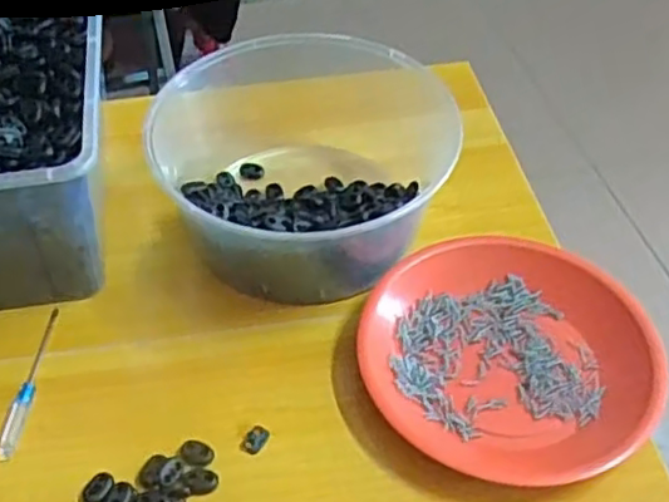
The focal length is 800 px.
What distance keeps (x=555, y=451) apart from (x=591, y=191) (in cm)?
99.7

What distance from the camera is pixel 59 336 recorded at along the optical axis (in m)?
0.58

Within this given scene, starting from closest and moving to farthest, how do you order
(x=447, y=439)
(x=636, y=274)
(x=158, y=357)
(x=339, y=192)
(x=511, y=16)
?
(x=447, y=439) < (x=158, y=357) < (x=339, y=192) < (x=636, y=274) < (x=511, y=16)

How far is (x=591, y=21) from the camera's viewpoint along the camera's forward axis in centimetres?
187.6

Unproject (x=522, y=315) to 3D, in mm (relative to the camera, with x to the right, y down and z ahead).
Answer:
(136, 47, 585)

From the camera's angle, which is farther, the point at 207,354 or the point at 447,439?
the point at 207,354

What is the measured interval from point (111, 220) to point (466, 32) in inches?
52.88

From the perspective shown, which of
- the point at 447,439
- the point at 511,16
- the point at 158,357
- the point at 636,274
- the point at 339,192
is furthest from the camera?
the point at 511,16

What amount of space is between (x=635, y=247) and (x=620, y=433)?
91.1 cm

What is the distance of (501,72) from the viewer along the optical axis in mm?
1801

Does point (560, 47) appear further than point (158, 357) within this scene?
Yes

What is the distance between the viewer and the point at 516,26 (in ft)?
5.93

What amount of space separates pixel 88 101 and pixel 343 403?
26.7 centimetres

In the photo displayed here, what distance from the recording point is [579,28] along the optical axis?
6.161 feet

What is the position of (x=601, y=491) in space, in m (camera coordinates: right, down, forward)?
(0.160, 0.144, 0.486)

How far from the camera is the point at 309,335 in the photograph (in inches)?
22.84

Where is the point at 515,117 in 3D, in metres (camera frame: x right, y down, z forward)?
(0.403, -0.299, 1.809)

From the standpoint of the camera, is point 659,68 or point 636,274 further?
point 659,68

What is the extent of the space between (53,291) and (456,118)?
0.33 meters

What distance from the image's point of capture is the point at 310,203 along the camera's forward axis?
0.64 metres

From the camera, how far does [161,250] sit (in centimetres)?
63.4

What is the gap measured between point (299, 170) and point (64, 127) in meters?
0.20

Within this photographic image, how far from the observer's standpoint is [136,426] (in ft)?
1.74
